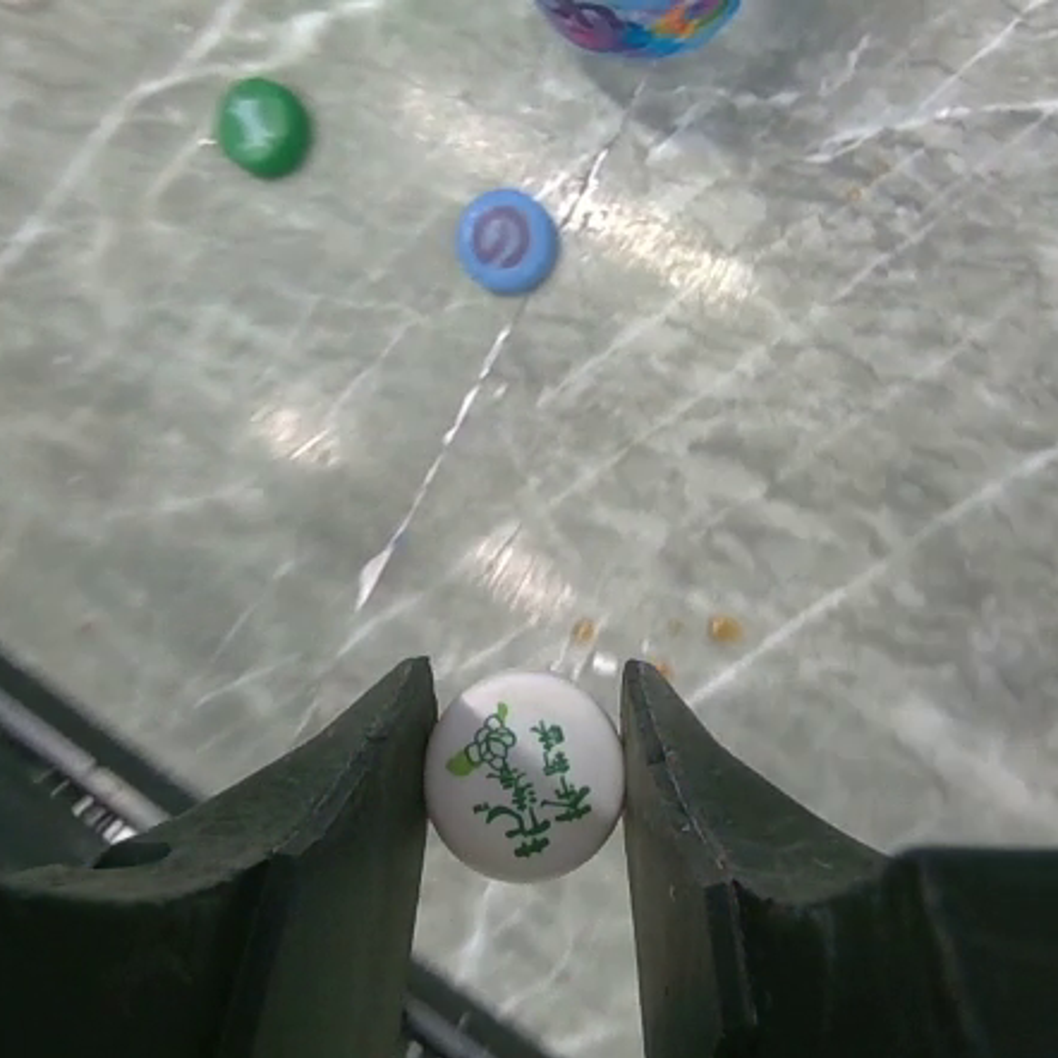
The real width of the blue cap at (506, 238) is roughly three centimetres.
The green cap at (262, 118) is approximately three centimetres in width.
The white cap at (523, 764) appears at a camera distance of thirteen centimetres.
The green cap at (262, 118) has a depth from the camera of thirty-one centimetres.
